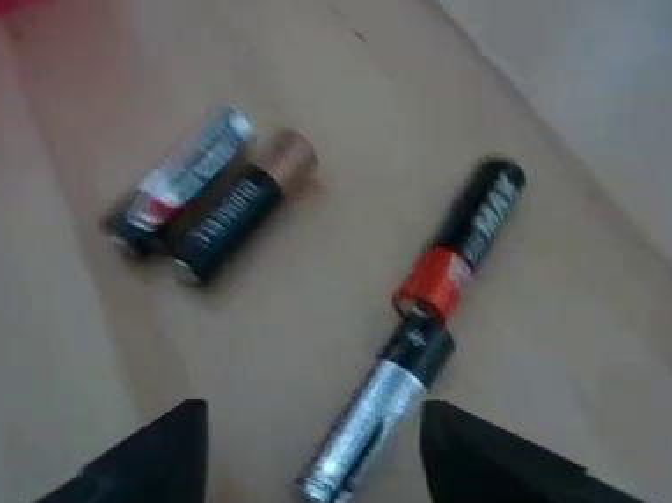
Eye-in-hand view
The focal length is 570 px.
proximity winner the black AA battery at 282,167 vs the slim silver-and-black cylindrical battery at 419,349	slim silver-and-black cylindrical battery
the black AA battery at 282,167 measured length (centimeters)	5
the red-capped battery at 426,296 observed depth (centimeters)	13
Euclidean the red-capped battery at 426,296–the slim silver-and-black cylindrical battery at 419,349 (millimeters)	13
